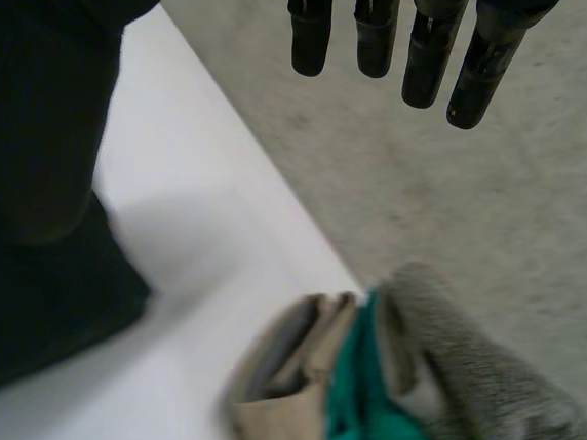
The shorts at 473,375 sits 0.200 metres from the camera.
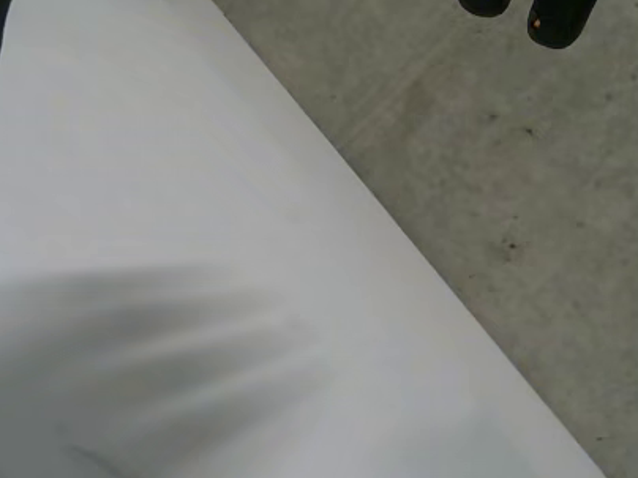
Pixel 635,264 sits 0.594 metres from the camera.
